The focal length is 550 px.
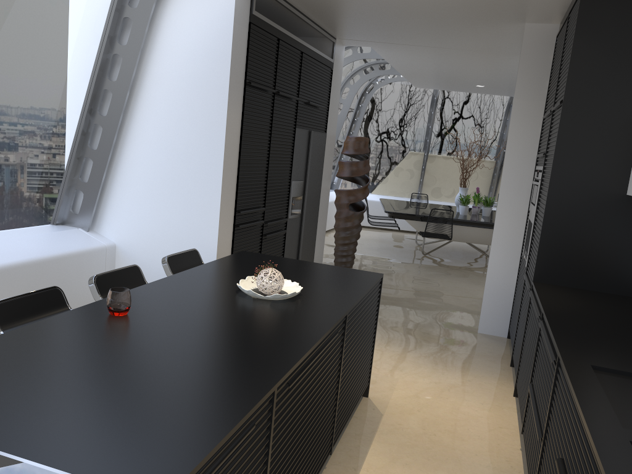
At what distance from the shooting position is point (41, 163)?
4327 millimetres

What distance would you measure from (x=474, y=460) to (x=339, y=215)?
15.7 ft

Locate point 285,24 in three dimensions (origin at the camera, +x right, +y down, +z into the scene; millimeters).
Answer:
(-333, -2314, 5973)

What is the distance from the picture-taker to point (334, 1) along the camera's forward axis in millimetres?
4828

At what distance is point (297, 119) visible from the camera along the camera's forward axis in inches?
223

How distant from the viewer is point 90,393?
158 centimetres

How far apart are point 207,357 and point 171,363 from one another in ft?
0.42

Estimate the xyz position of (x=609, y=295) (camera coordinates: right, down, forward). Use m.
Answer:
(1.92, 0.39, 3.59)

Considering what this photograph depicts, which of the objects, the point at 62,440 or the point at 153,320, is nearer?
the point at 62,440

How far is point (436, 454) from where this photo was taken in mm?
3060

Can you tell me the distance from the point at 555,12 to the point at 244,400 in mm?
4255

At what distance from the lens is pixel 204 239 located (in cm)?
445

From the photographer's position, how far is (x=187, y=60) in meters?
4.30

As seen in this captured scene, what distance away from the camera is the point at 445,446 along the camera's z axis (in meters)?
3.16

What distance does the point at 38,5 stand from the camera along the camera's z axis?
146 inches

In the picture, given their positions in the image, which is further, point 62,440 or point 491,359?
point 491,359

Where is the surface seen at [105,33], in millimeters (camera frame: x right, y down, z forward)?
(-1673, -1614, 4343)

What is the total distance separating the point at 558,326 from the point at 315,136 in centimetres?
400

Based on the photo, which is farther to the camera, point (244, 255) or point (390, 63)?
point (390, 63)

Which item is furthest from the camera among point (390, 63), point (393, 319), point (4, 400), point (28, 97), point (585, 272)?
point (390, 63)

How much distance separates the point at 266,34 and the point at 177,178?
1464 mm

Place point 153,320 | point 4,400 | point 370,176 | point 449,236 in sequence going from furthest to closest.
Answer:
point 370,176 > point 449,236 > point 153,320 > point 4,400

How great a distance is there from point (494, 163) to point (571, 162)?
8.43 m
